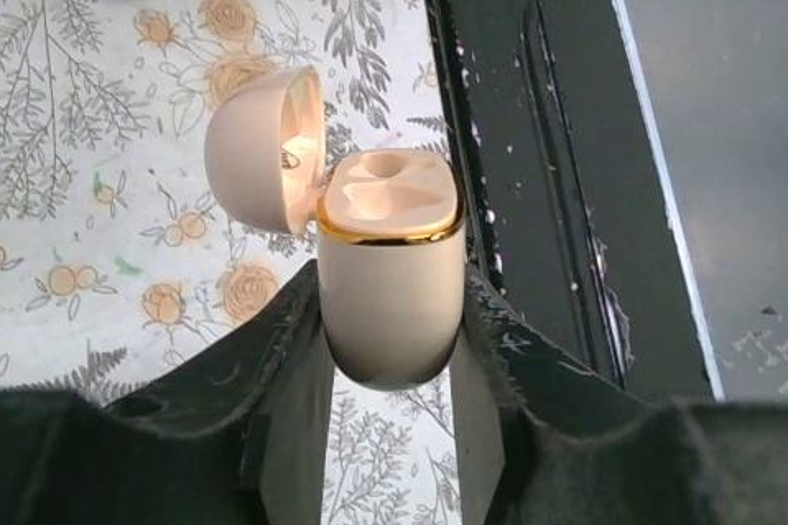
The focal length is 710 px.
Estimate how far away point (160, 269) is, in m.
0.324
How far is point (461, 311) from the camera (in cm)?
11.0
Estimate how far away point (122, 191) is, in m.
0.329
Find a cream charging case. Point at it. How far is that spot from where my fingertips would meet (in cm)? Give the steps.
Where the fingertips would meet: pixel (391, 277), depth ~ 14.9 cm
Cream charging case: pixel (385, 213), depth ~ 10.1 cm
Forward = object depth - fingertip depth = 10.1 - 14.9 = -4.8 cm
Right of the fingertips ~ 0.0 cm
Down from the fingertips ~ -1.5 cm
Distance = sqrt(forward**2 + right**2 + down**2) = sqrt((-4.8)**2 + 0.0**2 + (-1.5)**2) = 5.0 cm
